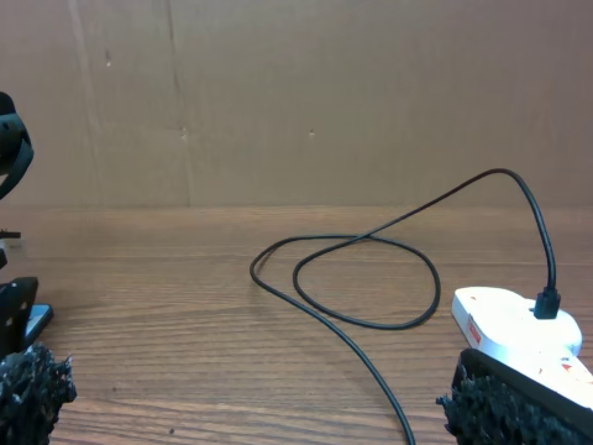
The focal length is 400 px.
Relative to the hand, does the black connector near <549, 298> fall on the left or right?
Answer: Right
find the forward offset of the black connector near <549, 298> from the fingertips along the tool axis
Answer: 6.8 in
